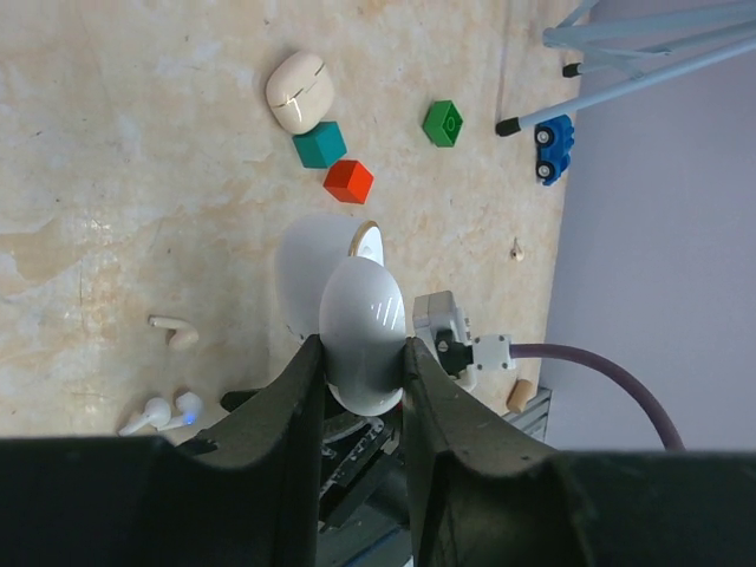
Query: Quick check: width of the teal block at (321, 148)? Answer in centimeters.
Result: about 3.3cm
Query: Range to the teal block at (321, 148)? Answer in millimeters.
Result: about 360mm
